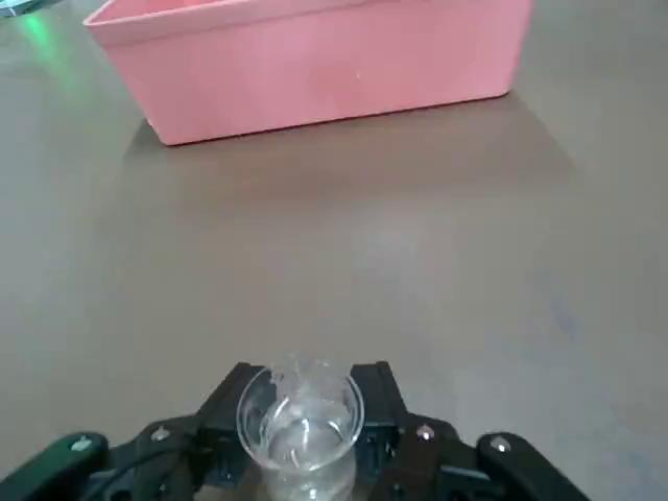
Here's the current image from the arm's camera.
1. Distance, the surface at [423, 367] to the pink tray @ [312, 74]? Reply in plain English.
Around 9.1 inches, point to point.
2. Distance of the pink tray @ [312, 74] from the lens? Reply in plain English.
Close to 12.0 inches.
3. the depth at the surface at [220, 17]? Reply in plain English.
It's roughly 10.6 inches from the lens.
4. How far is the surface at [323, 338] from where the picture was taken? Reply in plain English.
Approximately 7.8 inches.
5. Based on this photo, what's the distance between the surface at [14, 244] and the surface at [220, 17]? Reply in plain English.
It comes to 8.5 inches.
